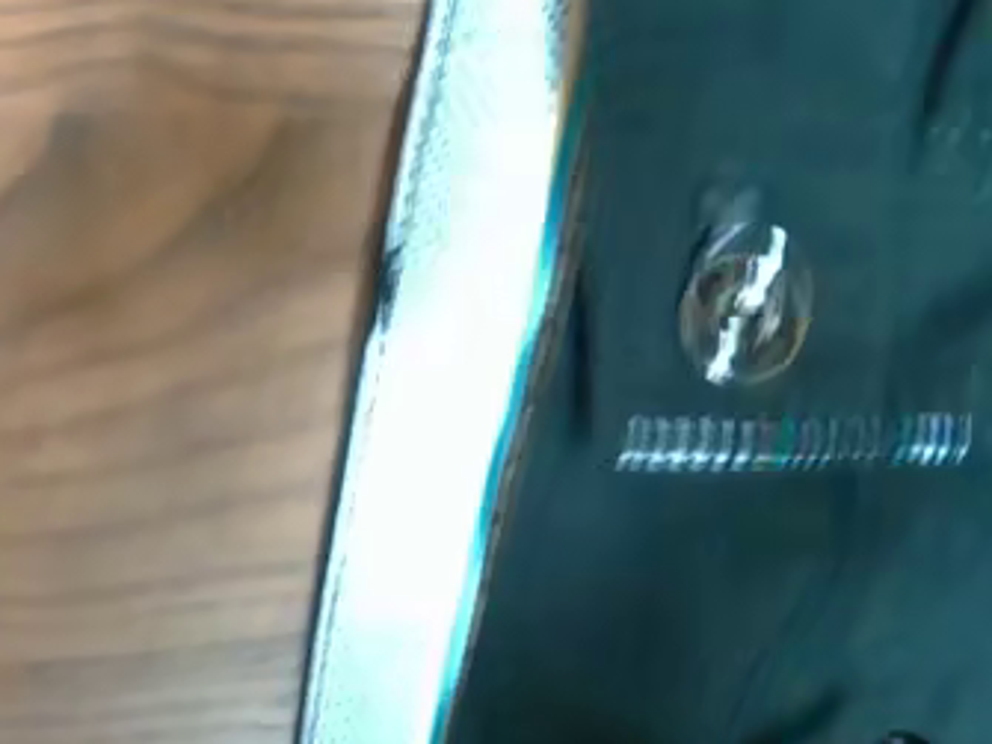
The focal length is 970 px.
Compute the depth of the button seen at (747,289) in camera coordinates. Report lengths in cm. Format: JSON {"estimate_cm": 13.5}
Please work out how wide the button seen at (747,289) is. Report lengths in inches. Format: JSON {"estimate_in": 0.7}
